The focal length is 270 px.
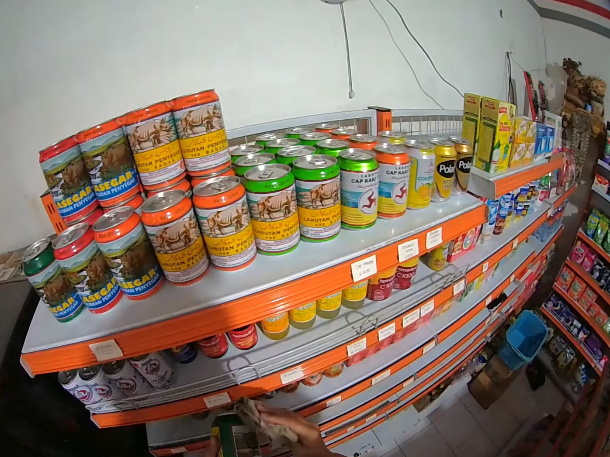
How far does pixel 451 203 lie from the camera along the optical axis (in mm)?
499

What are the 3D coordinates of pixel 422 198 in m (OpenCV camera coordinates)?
(0.207, -0.053, 0.439)

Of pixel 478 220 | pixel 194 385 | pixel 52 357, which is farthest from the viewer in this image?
pixel 478 220

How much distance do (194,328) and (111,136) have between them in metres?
0.26

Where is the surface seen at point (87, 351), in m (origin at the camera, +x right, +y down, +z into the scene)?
(-0.269, 0.155, 0.228)

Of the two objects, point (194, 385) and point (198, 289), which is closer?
point (198, 289)

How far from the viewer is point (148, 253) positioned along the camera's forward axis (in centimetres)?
28.7

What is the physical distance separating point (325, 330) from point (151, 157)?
16.48 inches

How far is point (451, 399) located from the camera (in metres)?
1.48

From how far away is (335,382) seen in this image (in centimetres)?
62.0

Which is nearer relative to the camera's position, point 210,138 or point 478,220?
point 210,138

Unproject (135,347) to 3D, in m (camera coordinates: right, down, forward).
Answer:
(-0.205, 0.147, 0.259)

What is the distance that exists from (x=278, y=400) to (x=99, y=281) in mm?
537

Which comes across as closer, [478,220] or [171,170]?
[171,170]

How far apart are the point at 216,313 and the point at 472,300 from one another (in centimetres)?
93.7

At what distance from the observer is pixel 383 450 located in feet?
3.97

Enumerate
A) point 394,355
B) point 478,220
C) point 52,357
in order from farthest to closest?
point 394,355 → point 478,220 → point 52,357

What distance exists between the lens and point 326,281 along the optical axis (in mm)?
345

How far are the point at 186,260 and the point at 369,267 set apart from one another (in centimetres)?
24.3

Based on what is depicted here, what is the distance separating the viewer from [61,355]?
0.20 metres

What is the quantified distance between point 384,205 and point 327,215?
122 mm

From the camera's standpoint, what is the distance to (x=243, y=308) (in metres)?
0.31

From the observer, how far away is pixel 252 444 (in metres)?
0.27
